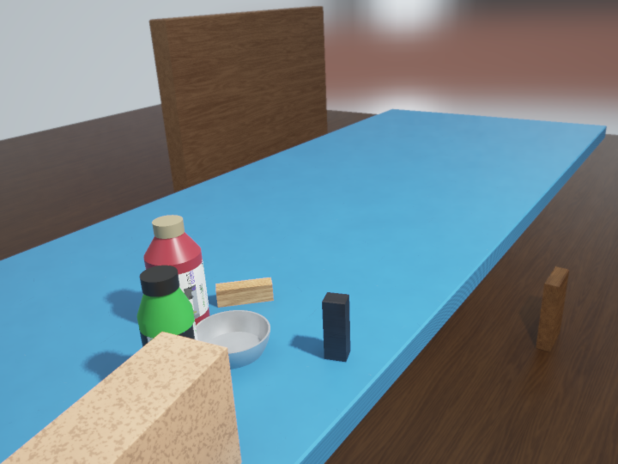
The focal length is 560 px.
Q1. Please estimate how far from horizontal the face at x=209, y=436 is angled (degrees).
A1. 90°

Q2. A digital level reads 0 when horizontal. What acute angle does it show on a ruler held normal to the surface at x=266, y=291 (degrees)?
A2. 0°

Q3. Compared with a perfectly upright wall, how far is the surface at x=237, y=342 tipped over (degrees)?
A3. 90°

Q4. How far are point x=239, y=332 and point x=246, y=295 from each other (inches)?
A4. 2.4 inches

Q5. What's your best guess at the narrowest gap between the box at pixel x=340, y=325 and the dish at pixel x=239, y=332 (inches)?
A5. 2.1 inches

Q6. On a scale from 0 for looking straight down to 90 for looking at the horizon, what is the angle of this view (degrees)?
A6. 67°

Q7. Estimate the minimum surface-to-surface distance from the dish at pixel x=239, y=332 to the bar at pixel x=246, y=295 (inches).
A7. 1.9 inches

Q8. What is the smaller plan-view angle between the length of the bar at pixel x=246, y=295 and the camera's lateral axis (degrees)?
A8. 10°

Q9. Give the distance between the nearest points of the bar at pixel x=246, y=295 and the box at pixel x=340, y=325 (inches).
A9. 4.5 inches

